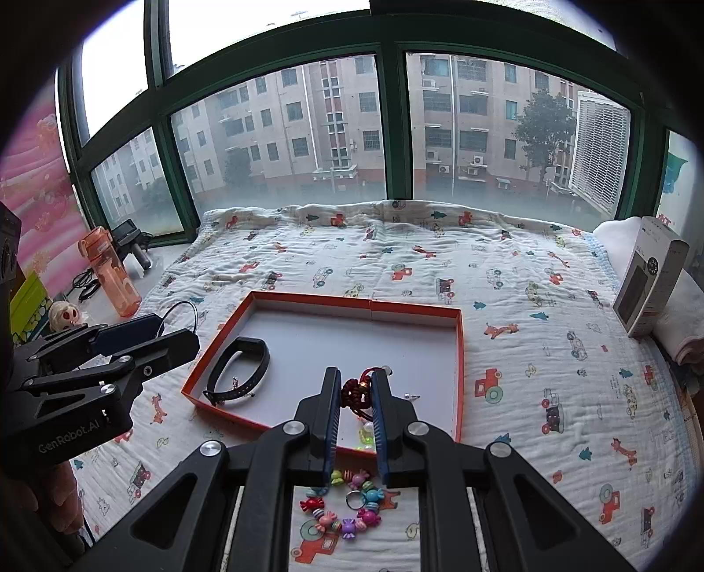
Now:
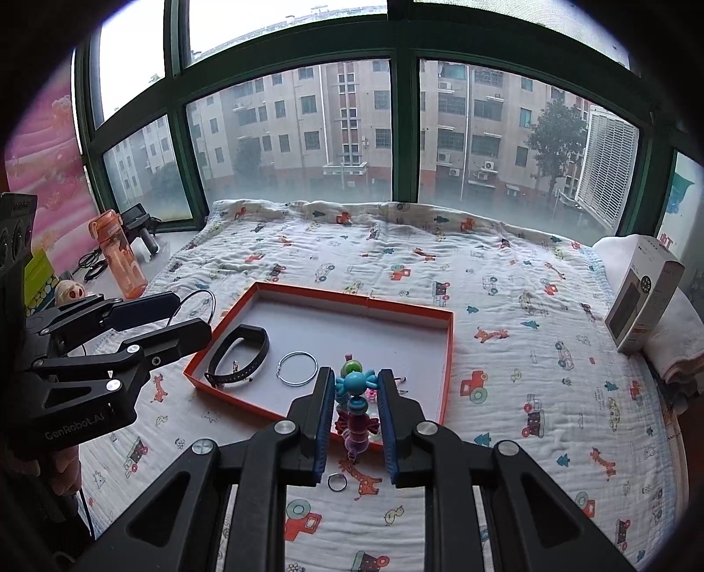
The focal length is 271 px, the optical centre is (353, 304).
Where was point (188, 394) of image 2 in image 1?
[188, 413]
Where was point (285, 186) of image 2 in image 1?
[276, 194]
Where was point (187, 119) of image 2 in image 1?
[172, 130]
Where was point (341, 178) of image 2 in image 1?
[332, 183]
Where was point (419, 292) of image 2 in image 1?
[423, 291]
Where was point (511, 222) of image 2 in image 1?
[509, 213]
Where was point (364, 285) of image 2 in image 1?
[364, 288]
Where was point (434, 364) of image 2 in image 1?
[446, 365]
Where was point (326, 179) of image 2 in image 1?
[317, 185]
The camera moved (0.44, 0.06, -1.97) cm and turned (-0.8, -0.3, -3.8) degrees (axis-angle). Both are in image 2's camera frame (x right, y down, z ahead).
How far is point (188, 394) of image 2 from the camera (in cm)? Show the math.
Match in image 1: (188, 413)
Lens distortion: too large to triangulate
Estimated depth ~ 29.5 cm
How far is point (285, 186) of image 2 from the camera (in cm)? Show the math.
Match in image 1: (276, 194)
Lens distortion: too large to triangulate
Estimated depth ~ 64.2 cm
